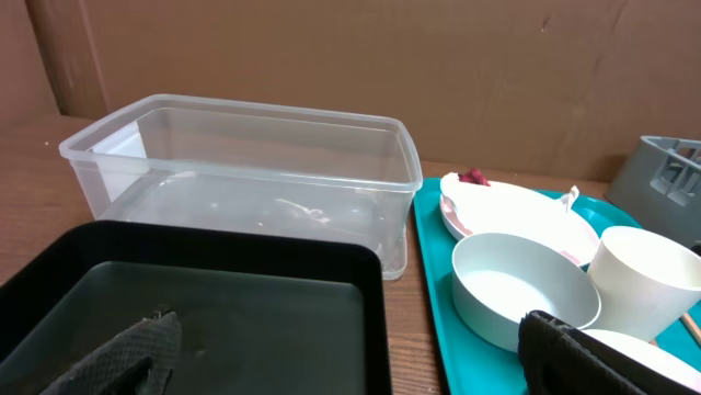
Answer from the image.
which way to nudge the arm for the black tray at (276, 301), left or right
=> Left, as far as I can tell.
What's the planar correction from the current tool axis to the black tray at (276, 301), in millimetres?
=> Move the gripper 66 mm left and 145 mm down.
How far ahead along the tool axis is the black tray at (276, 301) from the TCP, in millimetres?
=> It's 169 mm.
